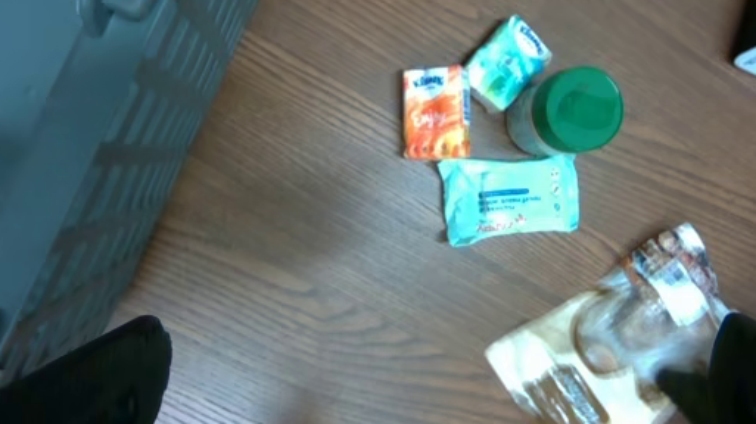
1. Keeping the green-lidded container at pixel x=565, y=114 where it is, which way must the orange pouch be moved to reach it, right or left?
right
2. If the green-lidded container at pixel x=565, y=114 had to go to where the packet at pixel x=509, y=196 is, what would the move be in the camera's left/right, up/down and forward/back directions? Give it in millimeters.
25 left, 63 down, 86 forward
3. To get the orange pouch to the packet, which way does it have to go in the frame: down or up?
down
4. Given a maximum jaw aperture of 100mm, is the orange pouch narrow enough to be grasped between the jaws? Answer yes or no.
yes
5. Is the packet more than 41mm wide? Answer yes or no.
yes
